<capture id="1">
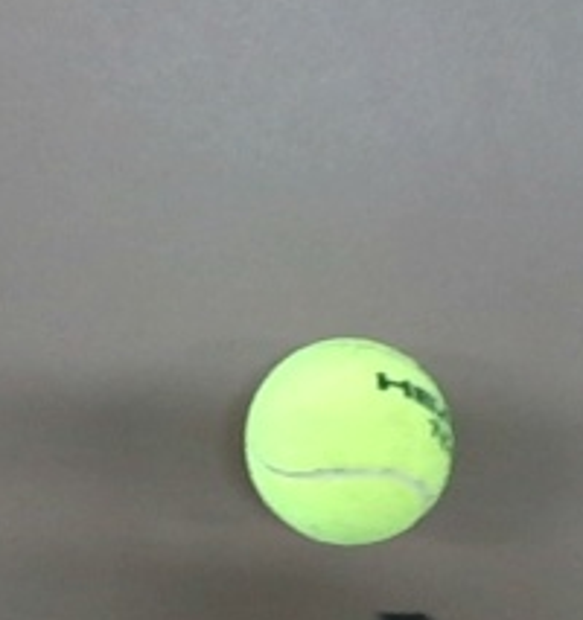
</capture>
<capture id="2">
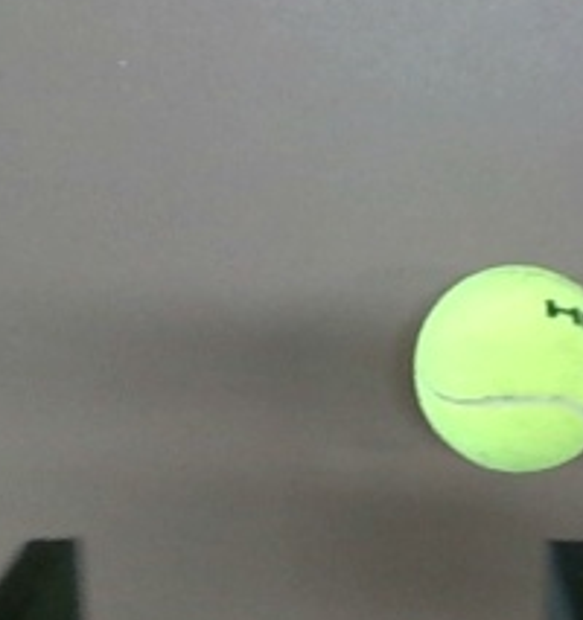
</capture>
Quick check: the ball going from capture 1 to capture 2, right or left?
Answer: Right.
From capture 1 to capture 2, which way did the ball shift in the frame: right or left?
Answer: Right.
